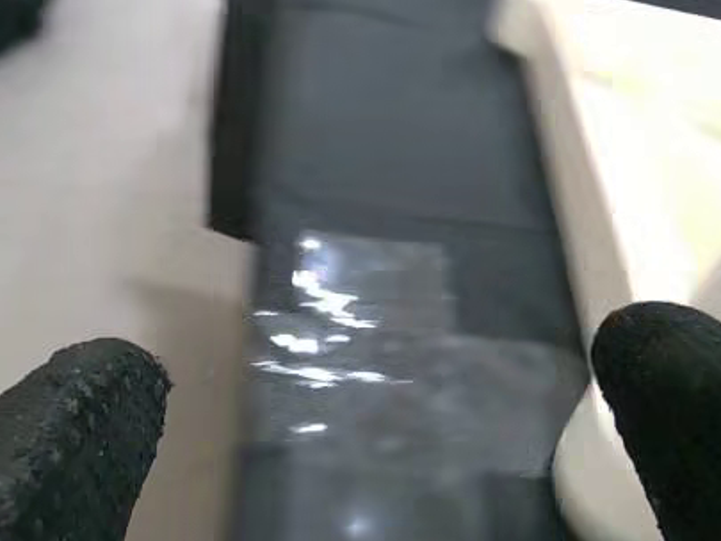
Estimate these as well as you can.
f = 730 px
Between the surface at column 267, row 406 and the surface at column 552, row 346, the distance is one hundred twenty-seven millimetres.
Out of the surface at column 497, row 228 and the surface at column 267, row 406, the one further from the camera is the surface at column 497, row 228.
The distance separating the surface at column 497, row 228 and the surface at column 536, row 433 is roughly one hundred twenty-one millimetres.
Going straight from the surface at column 526, row 212 to the surface at column 367, row 508 covers one hundred ninety-three millimetres.
The camera is separated from the surface at column 536, row 433 by two hundred seventy-nine millimetres.
Along the camera's viewing axis, the surface at column 301, row 305 is three hundred eight millimetres out.
The depth offset of the surface at column 526, row 212 relative to the surface at column 552, row 346 is sixty-six millimetres.
